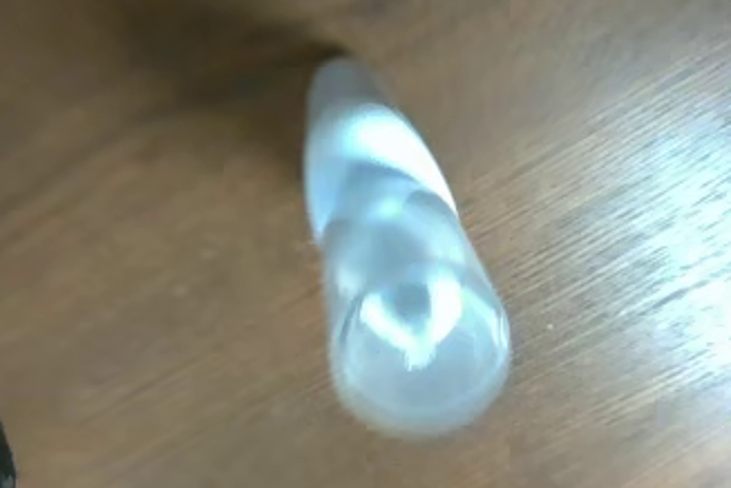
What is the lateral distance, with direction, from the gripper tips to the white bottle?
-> Right 1.0 cm
